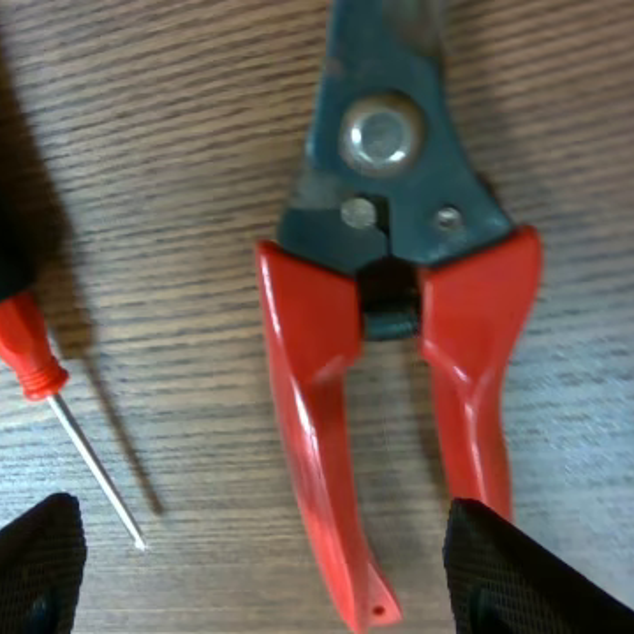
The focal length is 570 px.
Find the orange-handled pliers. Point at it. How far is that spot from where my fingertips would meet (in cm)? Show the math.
Where the fingertips would meet: at (262, 525), depth ≈ 9.5 cm
Orange-handled pliers: at (400, 258), depth ≈ 10.2 cm
Forward = object depth − fingertip depth = 10.2 − 9.5 = 0.7 cm
Right of the fingertips ≈ 2.5 cm
Down from the fingertips ≈ -4.5 cm
Straight-line distance = √(forward² + right² + down²) = √(0.7² + 2.5² + (-4.5)²) = 5.2 cm
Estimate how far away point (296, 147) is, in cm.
10.9
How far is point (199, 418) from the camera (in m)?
0.135
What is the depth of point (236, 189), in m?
0.114
